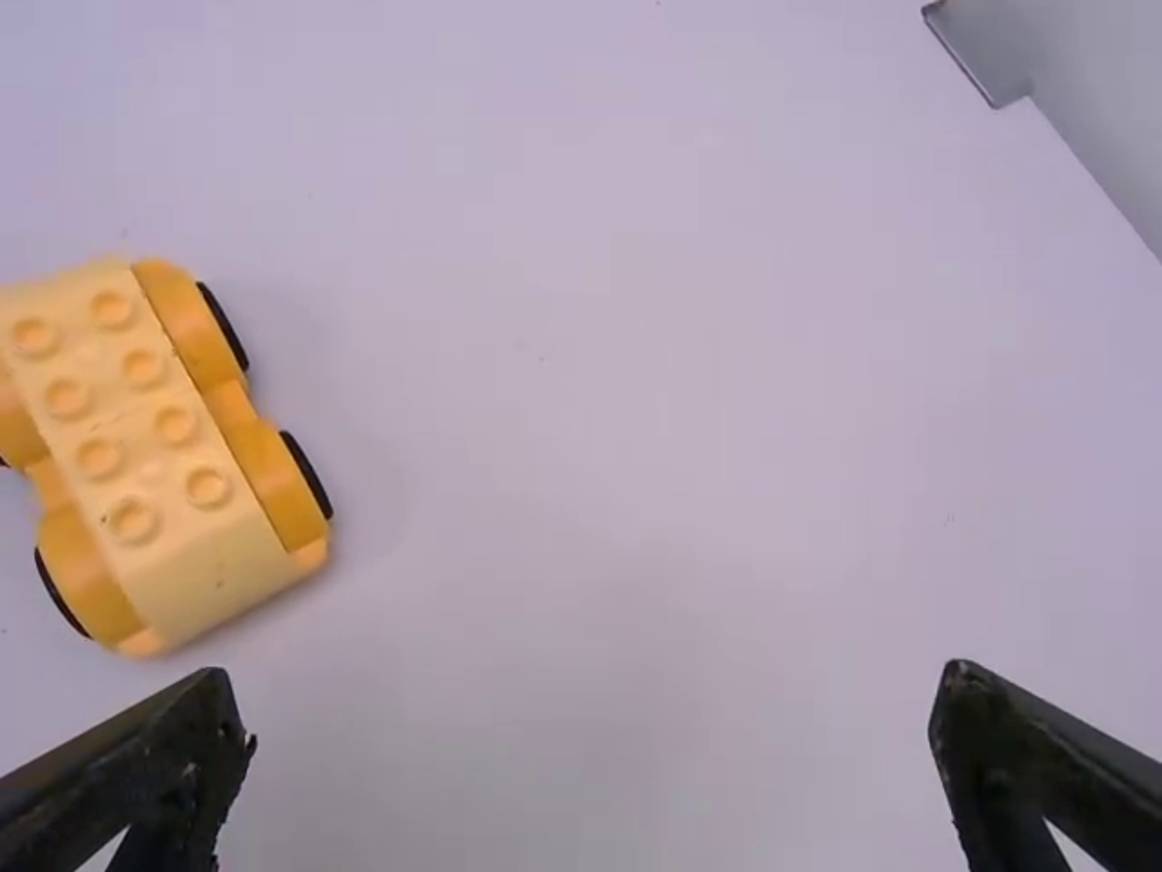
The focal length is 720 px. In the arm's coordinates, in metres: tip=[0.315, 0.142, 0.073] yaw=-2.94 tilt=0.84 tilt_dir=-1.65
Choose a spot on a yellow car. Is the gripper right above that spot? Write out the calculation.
Yellow car: pixel (146, 453)
Where the gripper would land: (471, 705)
Gap right in the image ≈ -0.080 m
Gap up in the image ≈ 0.052 m
Image right, in the arm's axes = (cos(yaw), sin(yaw)) = (cos(-2.94), sin(-2.94)) = (-0.980, -0.200)
Image up, in the arm's axes = (-sin(yaw), cos(yaw)) = (0.200, -0.980)
Move = gap right × image right + gap up × image up = -0.080 × (-0.980, -0.200) + 0.052 × (0.200, -0.980) = (0.089, -0.035) m
Target = tip + move = (0.315, 0.142) + (0.089, -0.035) = (0.404, 0.107) m
Length of the move = √(0.089² + (-0.035)²) = 0.096 m
Lined up (within 0.02 m)? 0.096 ≥ 0.02, so no
